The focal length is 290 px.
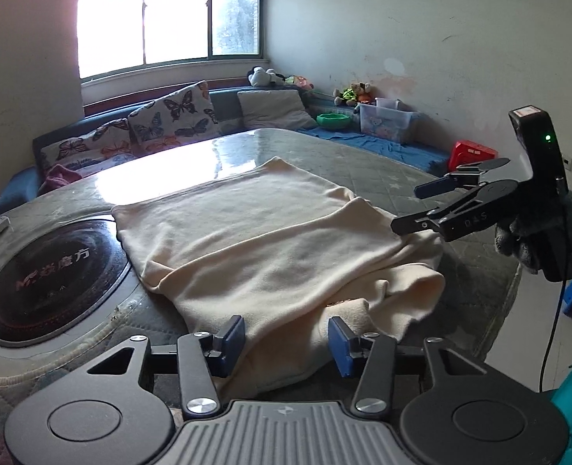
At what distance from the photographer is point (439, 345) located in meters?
0.083

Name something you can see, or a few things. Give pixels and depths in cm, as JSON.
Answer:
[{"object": "cream garment", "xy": [270, 247], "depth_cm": 25.0}, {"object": "round black hob", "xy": [52, 274], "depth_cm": 24.4}]

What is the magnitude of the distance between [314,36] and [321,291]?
9.329ft

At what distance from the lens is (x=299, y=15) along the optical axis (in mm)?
2284

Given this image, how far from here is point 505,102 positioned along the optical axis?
4.458 ft

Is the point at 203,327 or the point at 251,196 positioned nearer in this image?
the point at 203,327

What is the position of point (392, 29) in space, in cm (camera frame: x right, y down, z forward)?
(82.0, -159.2, 173.6)

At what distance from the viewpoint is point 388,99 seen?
6.187ft

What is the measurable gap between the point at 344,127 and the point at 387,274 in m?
2.128

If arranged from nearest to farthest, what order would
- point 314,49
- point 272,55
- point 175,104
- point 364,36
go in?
point 175,104
point 364,36
point 314,49
point 272,55

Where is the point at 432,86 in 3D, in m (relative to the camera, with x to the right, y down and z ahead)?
(1.060, -1.085, 1.734)

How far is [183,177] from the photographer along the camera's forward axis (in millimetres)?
457

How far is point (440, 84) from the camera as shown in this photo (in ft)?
5.514

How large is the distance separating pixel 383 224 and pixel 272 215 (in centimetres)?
12.4

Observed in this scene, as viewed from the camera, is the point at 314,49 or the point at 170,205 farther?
the point at 314,49

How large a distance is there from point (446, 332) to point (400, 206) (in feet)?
0.712

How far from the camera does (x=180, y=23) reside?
2145mm

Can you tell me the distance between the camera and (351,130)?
215.2 cm
